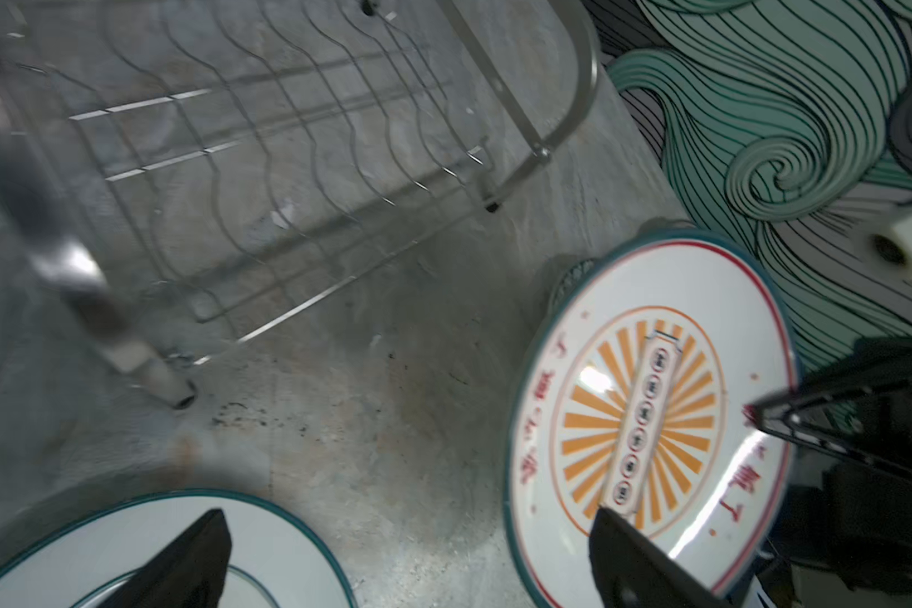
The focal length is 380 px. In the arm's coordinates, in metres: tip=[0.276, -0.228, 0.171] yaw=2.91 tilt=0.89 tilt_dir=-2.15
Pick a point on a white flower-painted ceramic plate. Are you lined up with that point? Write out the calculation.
White flower-painted ceramic plate: pixel (663, 345)
Where the gripper would land if lowered straight down: (300, 486)
Error right in the image ~ 0.164 m
Error up in the image ~ 0.068 m
Image right, in the arm's axes = (cos(yaw), sin(yaw)) = (cos(2.91), sin(2.91)) = (-0.973, 0.230)
Image up, in the arm's axes = (-sin(yaw), cos(yaw)) = (-0.230, -0.973)
Move = error right * image right + error up * image up = 0.164 * (-0.973, 0.230) + 0.068 * (-0.230, -0.973) = (-0.175, -0.028) m
Goal = tip + move = (0.276, -0.228) + (-0.175, -0.028) = (0.101, -0.256) m
Distance to move = sqrt((-0.175)**2 + (-0.028)**2) = 0.177 m
Lined up (within 0.02 m)? 0.177 >= 0.02, so no
